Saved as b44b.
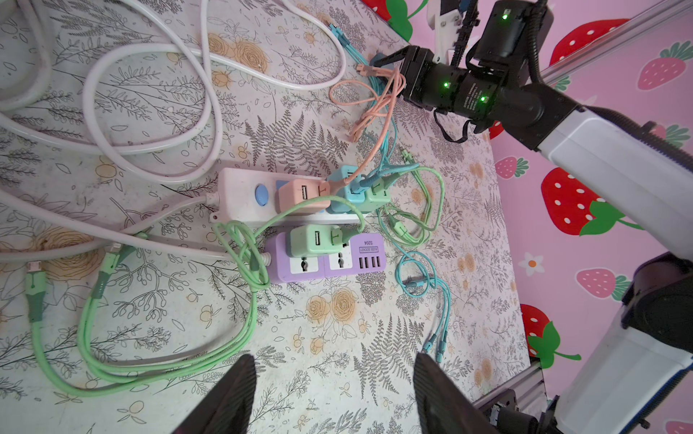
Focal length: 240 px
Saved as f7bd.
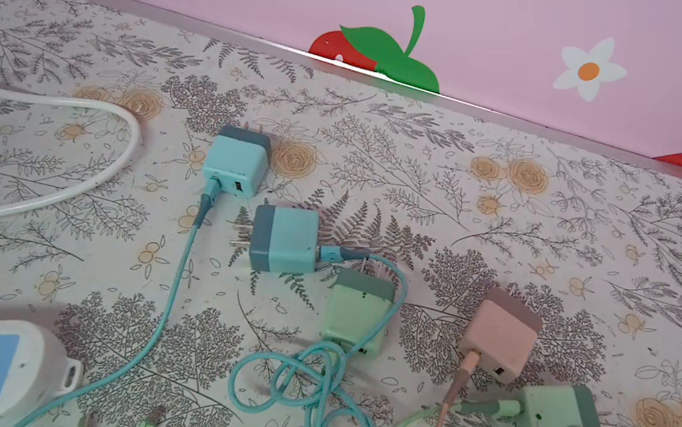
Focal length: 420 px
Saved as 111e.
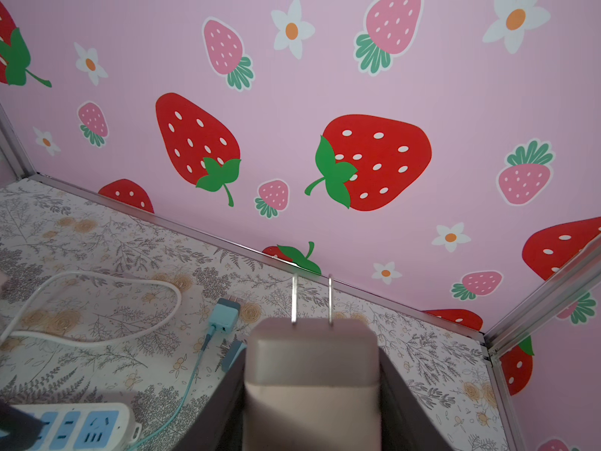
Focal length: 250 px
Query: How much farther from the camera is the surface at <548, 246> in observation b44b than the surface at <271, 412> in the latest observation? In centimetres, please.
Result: 59.2 cm
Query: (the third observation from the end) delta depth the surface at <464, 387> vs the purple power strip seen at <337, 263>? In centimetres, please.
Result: 15.5 cm
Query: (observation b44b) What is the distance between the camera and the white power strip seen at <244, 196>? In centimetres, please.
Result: 23.6 cm
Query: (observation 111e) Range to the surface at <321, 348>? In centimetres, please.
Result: 7.6 cm
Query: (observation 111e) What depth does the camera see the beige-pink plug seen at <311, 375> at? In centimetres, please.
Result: 7.5 cm
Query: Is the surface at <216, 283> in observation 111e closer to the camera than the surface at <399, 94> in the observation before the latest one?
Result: no
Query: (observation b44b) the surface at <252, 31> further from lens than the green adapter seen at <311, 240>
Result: yes
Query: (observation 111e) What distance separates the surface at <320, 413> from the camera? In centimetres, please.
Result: 7.5 cm
